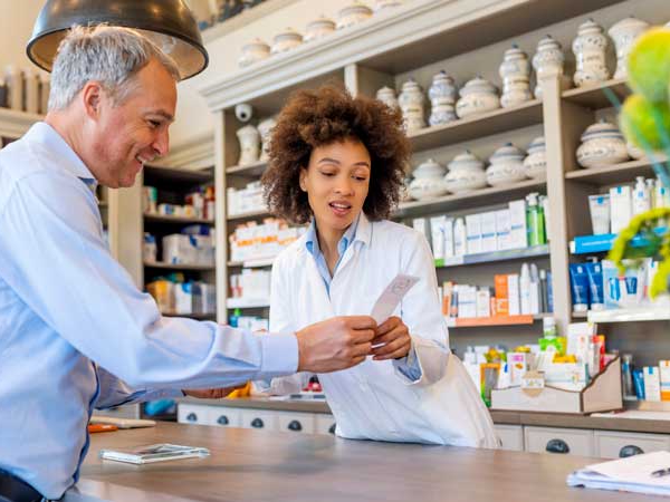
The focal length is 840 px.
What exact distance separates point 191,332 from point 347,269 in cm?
102

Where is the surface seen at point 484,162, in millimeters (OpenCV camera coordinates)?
(779, -465, 4427)

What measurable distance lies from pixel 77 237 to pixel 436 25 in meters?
3.30

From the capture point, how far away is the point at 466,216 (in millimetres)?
4265

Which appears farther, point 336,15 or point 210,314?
point 210,314

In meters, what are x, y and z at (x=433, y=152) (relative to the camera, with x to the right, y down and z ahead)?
(0.55, -0.55, 4.72)

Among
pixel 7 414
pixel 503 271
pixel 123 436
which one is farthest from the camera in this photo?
pixel 503 271

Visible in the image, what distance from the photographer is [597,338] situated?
11.5 feet

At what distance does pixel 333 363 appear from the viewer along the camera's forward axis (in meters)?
1.51

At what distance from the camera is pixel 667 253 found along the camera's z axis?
88cm

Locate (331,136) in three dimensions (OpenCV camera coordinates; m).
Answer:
(-0.01, -0.34, 2.50)

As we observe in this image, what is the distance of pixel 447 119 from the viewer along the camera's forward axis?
4.38m

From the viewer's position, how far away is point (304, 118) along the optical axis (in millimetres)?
2616

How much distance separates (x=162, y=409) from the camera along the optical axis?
577 centimetres

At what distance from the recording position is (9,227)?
1.29 meters

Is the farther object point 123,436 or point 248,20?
point 248,20

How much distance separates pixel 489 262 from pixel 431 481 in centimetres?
307

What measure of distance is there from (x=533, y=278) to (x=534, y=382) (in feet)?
2.44

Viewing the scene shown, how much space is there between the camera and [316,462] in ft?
5.40

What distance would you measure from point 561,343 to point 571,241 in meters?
0.49

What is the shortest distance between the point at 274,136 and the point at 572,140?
5.61 feet

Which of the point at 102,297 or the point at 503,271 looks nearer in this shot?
the point at 102,297

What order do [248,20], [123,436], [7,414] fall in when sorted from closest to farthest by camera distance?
[7,414]
[123,436]
[248,20]
